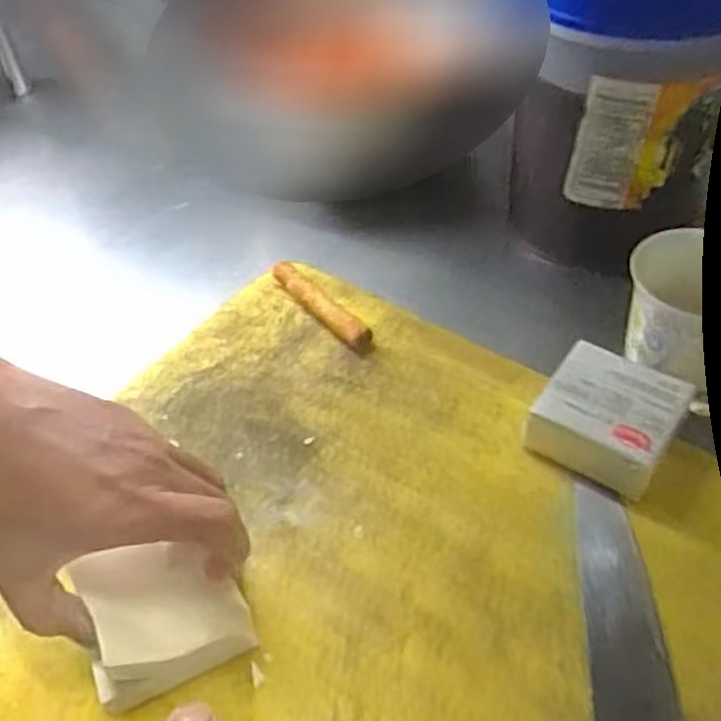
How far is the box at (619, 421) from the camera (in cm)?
47.1
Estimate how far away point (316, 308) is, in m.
0.557
